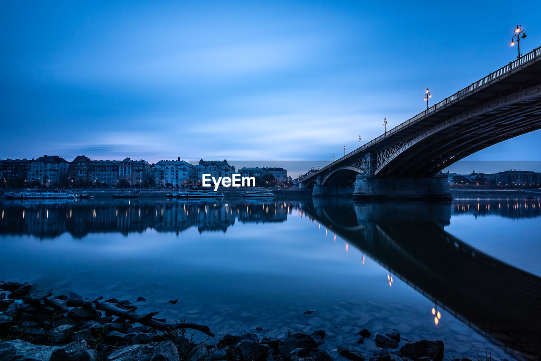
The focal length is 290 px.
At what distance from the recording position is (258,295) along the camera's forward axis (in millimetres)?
7707

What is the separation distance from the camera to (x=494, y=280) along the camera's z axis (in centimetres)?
897

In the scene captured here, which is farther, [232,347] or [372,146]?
[372,146]

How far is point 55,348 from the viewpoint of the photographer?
4.23 meters

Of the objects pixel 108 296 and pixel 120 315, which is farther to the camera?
pixel 108 296

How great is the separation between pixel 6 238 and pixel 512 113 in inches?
1617

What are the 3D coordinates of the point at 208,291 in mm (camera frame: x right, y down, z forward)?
(-1721, 3075, 8000)

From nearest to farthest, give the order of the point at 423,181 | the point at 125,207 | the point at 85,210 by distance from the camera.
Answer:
the point at 85,210
the point at 125,207
the point at 423,181

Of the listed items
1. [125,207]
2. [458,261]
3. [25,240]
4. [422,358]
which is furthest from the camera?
[125,207]

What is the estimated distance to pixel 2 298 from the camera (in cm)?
753

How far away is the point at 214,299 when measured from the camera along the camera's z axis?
7371 millimetres

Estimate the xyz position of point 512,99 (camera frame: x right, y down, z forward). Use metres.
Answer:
(20.04, -6.67, 24.00)

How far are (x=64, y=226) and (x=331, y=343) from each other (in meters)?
24.5

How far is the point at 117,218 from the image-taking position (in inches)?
1134

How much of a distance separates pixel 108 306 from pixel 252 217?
2617 centimetres

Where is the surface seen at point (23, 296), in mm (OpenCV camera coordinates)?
(-6414, 3017, 7535)

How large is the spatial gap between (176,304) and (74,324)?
7.03 ft

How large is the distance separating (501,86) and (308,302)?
26.6 meters

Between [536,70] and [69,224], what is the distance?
123 ft

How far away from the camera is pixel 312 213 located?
1420 inches

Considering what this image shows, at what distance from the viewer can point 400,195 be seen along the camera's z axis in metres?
52.6

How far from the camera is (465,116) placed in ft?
96.9
